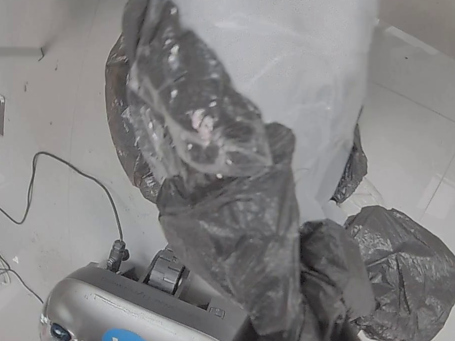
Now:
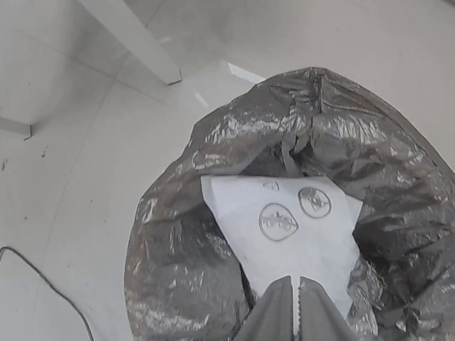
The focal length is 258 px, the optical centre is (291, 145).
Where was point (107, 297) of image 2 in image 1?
[123, 169]
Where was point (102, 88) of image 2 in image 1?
[94, 1]
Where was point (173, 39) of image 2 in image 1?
out of view
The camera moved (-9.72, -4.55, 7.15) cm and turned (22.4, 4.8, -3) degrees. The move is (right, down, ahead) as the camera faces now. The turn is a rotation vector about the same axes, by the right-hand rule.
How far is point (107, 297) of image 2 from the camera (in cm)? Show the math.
In image 1: (123, 169)
Lens distortion: too large to triangulate
Depth ≈ 34.0 cm
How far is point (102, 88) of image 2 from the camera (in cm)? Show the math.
In image 1: (94, 1)
Lens distortion: too large to triangulate
Depth ≈ 38.8 cm
